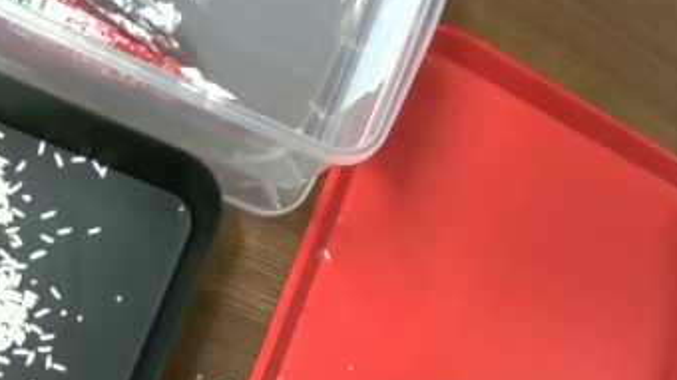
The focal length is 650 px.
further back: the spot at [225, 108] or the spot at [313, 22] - The spot at [313, 22]
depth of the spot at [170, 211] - 329mm
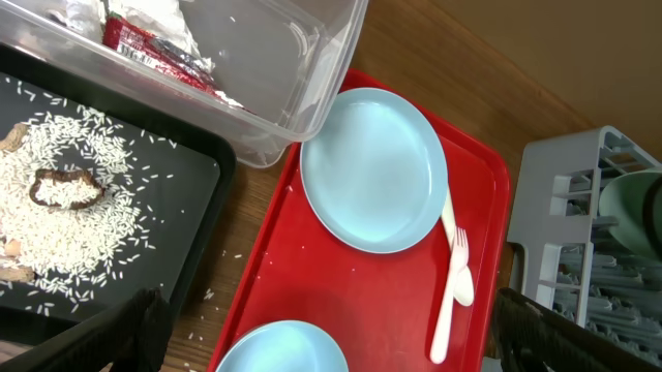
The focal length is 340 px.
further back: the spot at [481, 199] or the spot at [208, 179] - The spot at [481, 199]
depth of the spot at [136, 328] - 79mm
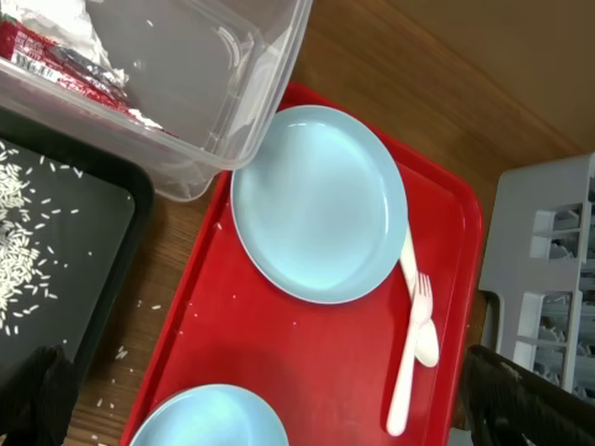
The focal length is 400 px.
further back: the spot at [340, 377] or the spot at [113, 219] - The spot at [340, 377]
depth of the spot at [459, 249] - 465mm
